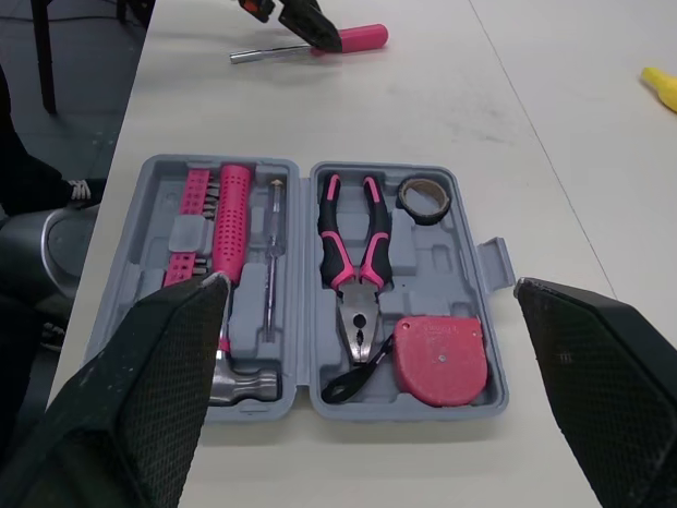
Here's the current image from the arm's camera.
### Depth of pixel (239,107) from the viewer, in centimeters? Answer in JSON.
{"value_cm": 39.8}

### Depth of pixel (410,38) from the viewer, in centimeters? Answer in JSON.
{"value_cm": 49.6}

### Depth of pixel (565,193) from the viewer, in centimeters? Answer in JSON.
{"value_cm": 38.3}

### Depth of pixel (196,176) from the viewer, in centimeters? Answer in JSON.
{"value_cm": 32.9}

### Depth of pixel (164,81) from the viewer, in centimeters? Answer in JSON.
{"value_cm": 41.2}

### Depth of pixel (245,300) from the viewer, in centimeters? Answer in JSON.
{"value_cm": 27.4}

